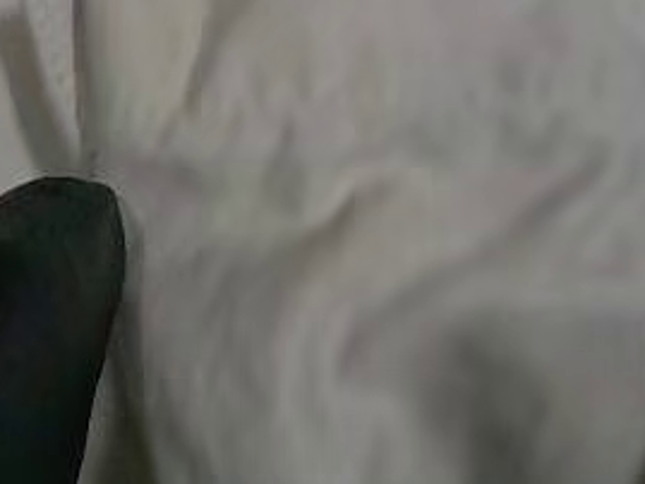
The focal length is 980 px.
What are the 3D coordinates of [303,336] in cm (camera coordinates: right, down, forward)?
(-0.2, 0.9, 9.2)

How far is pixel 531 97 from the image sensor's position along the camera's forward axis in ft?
0.332

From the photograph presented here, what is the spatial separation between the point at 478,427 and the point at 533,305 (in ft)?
0.043

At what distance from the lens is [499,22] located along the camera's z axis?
10.4 cm

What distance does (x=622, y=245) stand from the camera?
0.096 metres

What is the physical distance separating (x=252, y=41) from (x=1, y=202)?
1.18 inches

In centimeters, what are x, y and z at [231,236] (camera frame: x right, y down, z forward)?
(-0.9, -0.1, 9.7)

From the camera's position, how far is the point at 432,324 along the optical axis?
0.095 metres

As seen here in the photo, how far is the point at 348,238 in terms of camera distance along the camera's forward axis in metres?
0.098

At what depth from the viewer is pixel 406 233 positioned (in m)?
0.099

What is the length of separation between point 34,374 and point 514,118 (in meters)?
0.054

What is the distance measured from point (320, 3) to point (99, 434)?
0.049 m

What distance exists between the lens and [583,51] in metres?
0.102

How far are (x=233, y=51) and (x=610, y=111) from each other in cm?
4.0

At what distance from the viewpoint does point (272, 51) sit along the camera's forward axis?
10.0 centimetres

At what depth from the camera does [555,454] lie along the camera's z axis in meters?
0.087

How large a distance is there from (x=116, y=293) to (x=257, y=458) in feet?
0.071

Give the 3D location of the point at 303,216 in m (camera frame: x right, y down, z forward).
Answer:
(-0.002, -0.003, 0.098)
